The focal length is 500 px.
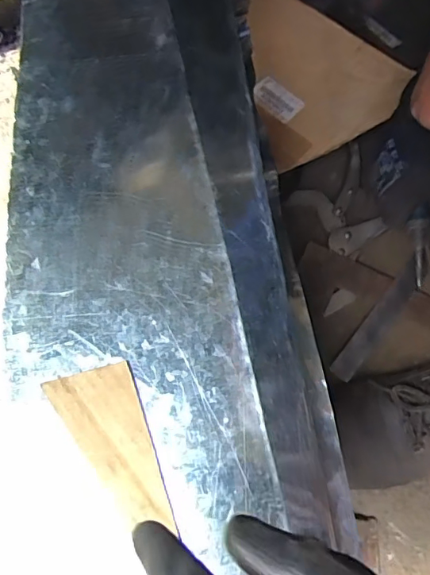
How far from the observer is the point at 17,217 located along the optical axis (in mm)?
356

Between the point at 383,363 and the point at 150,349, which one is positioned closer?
the point at 150,349

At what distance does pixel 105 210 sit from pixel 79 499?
0.39m

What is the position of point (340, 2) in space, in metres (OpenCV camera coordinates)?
(0.166, -0.373, 0.678)

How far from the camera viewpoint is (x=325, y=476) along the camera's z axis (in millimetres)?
347

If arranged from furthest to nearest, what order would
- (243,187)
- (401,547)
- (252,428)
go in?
(401,547) > (243,187) > (252,428)

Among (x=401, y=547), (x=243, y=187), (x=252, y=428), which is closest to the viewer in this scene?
(x=252, y=428)

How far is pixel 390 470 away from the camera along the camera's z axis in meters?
0.52

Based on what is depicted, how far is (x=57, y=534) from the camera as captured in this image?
1.886 ft

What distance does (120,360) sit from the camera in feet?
1.09

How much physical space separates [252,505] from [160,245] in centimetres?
18.2

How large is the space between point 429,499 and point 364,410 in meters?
0.15

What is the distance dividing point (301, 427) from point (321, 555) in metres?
0.15

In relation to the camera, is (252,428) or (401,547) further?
(401,547)

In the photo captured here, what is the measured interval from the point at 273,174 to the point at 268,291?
0.554 ft

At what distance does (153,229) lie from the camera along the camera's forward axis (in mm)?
352

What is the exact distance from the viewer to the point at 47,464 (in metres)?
0.59

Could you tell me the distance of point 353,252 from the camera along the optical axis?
606mm

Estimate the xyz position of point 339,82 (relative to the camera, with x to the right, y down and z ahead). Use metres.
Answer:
(0.153, -0.251, 0.630)

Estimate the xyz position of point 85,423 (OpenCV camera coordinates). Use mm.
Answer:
(-83, 88, 321)

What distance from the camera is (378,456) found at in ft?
1.68

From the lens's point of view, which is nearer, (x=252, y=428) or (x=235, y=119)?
(x=252, y=428)

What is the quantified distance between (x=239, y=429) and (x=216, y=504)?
49 millimetres
